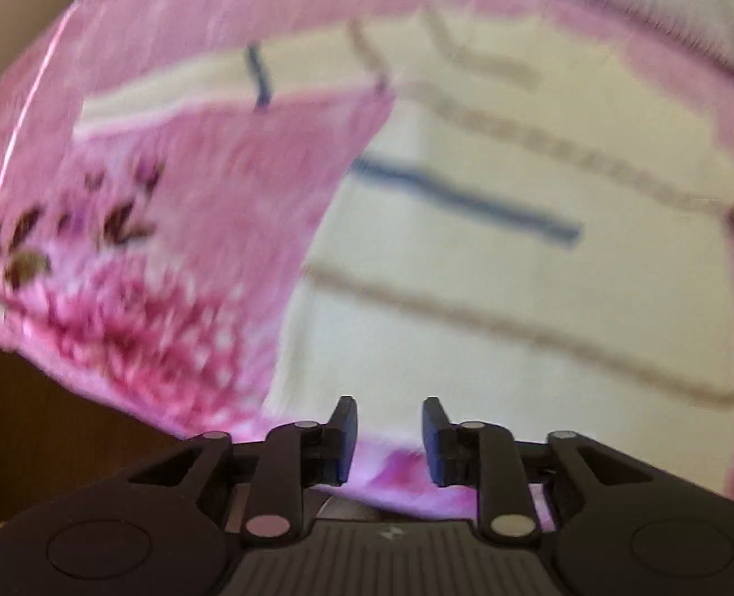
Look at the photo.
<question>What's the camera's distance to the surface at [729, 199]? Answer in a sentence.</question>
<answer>I'd say 39.3 cm.</answer>
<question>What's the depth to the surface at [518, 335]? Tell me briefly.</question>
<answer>31.4 cm or so.</answer>
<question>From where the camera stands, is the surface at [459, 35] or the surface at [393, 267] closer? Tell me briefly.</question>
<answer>The surface at [393, 267], by the look of it.</answer>
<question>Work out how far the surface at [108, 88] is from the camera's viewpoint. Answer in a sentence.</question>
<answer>It's roughly 42.2 cm from the lens.</answer>
